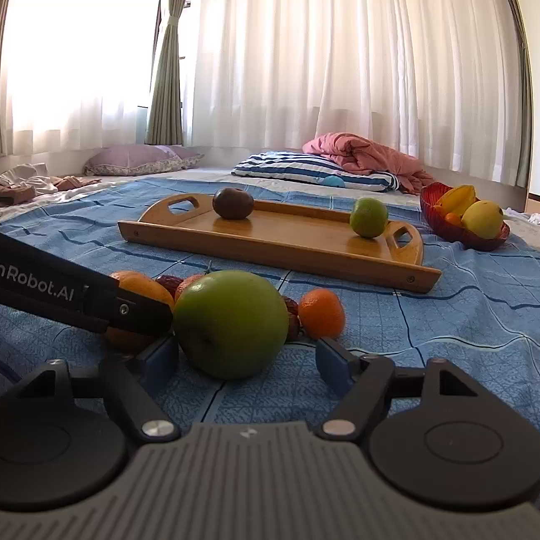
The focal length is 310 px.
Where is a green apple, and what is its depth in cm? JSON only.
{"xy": [231, 324], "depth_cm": 12.9}
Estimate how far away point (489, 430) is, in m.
0.044
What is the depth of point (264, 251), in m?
0.324
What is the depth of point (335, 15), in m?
1.390
